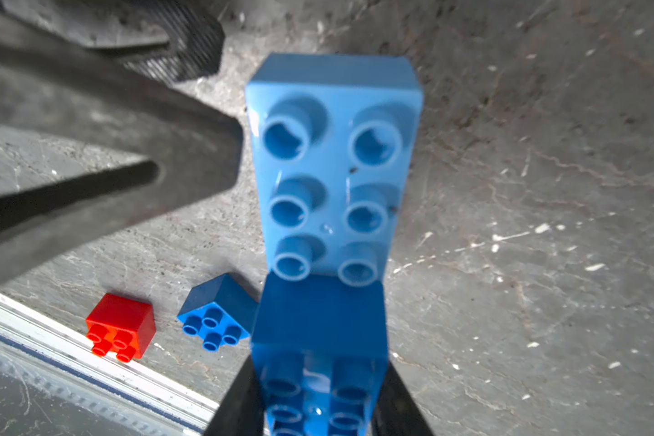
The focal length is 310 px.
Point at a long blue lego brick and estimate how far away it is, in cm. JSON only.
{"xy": [334, 108], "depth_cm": 6.2}
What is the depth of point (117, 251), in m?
0.177
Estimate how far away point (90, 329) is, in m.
0.186
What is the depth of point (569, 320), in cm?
16.8
